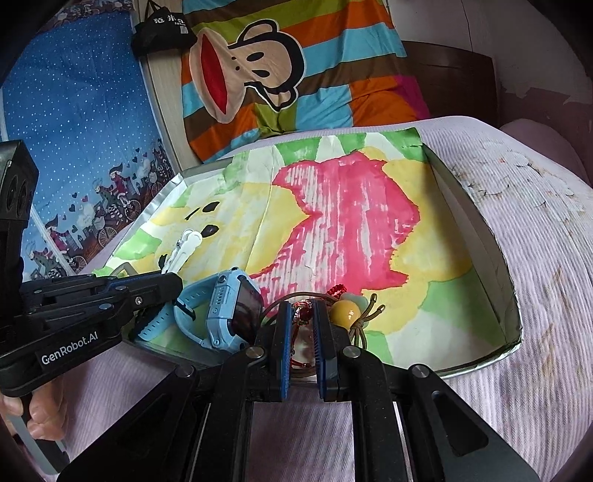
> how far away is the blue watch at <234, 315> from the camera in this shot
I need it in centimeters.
11.4 centimeters.
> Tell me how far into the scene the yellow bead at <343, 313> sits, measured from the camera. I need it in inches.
Roughly 4.6 inches from the viewpoint.
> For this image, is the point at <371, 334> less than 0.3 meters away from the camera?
Yes.
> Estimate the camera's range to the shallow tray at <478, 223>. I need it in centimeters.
Its depth is about 13.2 centimeters.
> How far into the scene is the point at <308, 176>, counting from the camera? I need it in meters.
I'd say 0.250 meters.
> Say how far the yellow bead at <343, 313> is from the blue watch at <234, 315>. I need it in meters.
Somewhere around 0.058 meters.
